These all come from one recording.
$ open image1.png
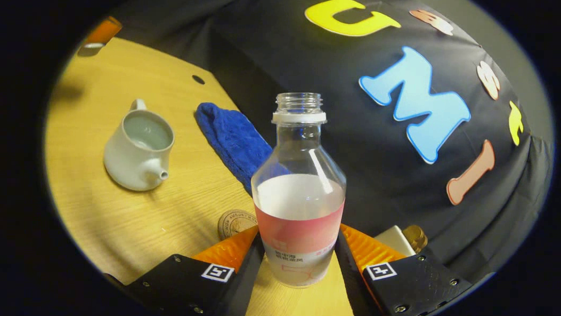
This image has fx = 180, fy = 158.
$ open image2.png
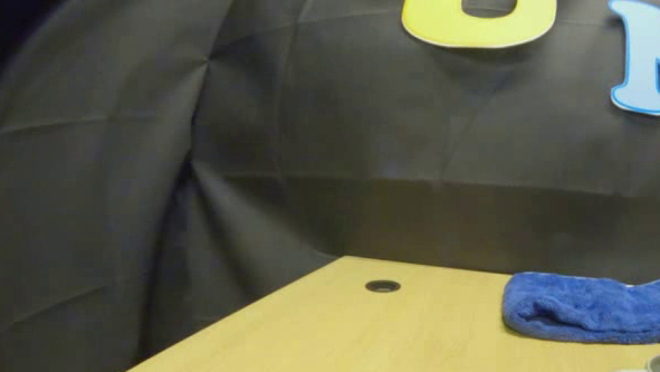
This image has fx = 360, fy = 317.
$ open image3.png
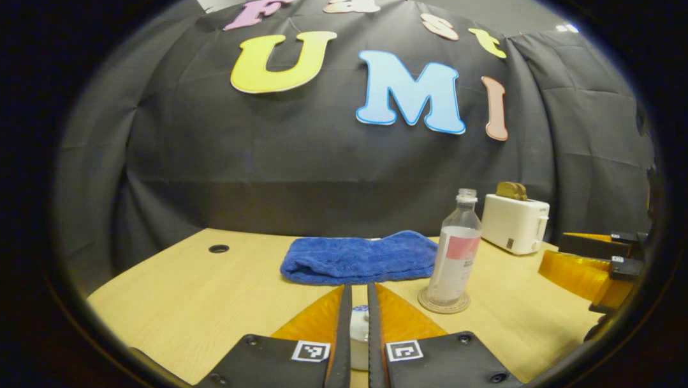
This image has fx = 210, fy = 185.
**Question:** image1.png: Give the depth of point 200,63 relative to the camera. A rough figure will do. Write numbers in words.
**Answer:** six hundred fifty-eight millimetres

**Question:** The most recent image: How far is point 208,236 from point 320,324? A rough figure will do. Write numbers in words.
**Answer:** six hundred thirty-seven millimetres

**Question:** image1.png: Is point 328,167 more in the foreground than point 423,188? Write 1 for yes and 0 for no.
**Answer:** 1

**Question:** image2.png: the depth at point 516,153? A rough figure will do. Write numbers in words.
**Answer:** five hundred eighty-two millimetres

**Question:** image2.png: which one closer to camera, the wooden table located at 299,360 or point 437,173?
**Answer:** the wooden table located at 299,360

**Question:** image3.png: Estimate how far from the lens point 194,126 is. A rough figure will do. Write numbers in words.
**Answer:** five hundred seventy-five millimetres

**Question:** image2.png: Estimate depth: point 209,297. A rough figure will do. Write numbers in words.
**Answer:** eight hundred forty millimetres

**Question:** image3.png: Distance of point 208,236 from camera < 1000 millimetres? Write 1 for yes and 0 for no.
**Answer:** 1

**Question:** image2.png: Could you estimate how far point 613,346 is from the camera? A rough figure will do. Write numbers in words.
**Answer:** two hundred eighty-three millimetres

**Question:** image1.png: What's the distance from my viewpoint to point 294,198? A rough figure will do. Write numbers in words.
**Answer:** eighty-one millimetres

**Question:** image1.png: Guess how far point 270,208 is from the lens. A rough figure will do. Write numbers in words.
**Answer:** eighty-five millimetres

